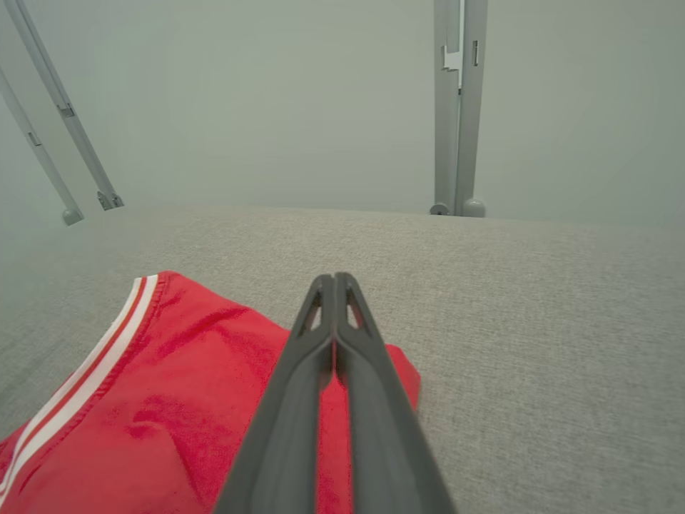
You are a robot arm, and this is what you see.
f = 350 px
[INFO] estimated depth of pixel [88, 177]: 40.7 inches
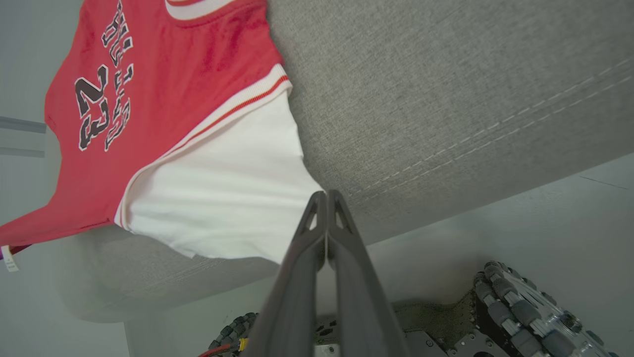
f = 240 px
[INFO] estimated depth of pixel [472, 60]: 4.0 inches
